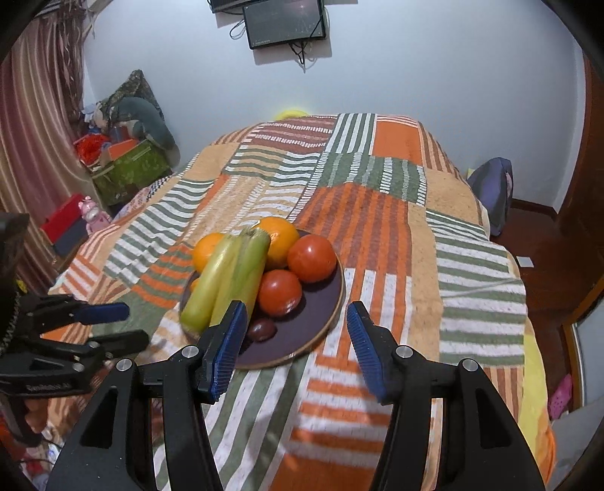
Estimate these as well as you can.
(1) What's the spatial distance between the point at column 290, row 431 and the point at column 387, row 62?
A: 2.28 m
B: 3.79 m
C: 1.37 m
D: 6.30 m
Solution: C
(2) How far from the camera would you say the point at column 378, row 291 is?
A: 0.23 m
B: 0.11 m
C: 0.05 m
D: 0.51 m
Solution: A
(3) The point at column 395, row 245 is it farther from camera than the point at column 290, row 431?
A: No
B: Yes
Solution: B
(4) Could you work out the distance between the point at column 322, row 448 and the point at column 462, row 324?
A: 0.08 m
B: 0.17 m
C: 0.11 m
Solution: B
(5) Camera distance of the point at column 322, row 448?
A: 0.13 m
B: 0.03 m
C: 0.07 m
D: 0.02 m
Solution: A
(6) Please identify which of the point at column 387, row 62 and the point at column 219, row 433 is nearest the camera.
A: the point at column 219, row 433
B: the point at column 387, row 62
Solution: A
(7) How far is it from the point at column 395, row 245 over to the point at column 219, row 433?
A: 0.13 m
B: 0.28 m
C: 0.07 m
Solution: B
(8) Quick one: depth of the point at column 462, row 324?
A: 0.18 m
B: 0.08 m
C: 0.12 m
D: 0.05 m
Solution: A
